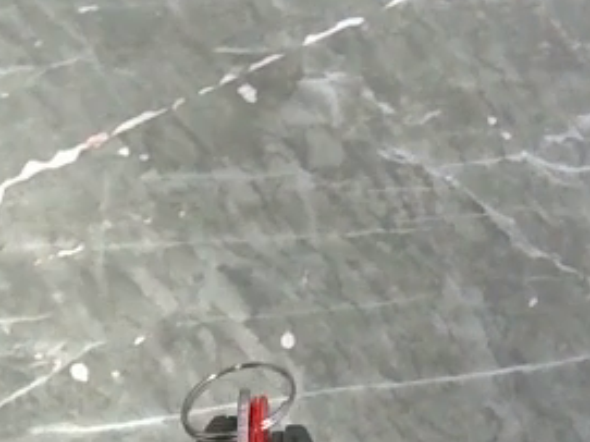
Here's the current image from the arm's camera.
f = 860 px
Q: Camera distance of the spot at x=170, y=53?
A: 37.5 cm
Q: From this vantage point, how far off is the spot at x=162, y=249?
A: 37.6 cm
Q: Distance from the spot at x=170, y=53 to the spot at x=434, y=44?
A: 12.4 cm
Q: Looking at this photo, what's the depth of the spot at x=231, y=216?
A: 38.5 cm
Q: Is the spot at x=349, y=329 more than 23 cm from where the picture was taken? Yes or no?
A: yes
